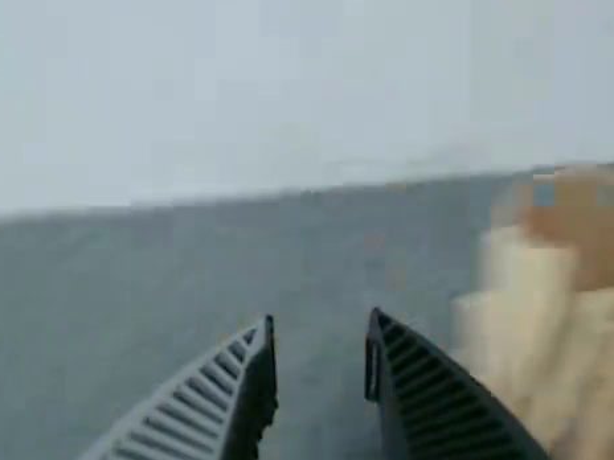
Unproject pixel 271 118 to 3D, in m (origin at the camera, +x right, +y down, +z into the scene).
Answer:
(-0.026, -0.084, 0.452)

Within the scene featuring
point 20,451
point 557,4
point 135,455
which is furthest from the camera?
point 557,4

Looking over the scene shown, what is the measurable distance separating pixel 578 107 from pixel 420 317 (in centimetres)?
23.3

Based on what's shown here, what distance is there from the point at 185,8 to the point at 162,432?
0.35 m

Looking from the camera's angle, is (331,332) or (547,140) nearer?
(331,332)

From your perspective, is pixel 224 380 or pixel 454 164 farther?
pixel 454 164

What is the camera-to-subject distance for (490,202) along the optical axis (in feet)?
1.48

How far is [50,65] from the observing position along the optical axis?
412 millimetres

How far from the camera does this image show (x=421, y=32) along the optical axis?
41.4 cm

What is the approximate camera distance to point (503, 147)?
489 mm

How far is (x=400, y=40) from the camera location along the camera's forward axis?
16.42 inches

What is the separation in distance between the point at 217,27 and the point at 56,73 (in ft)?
0.38

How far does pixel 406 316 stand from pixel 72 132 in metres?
0.28

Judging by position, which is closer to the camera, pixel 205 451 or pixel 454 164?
pixel 205 451

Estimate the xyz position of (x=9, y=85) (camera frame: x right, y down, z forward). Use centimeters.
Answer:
(-20.3, -9.9, 42.0)

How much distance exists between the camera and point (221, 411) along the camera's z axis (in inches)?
3.85

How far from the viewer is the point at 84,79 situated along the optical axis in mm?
420

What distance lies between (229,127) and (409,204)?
0.15m

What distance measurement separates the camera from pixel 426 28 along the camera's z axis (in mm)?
413

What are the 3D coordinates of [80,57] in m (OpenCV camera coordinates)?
(-0.152, -0.116, 0.409)

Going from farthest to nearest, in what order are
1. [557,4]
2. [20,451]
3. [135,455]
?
[557,4]
[20,451]
[135,455]

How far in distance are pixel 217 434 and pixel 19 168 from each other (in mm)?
431

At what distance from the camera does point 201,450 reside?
0.09m
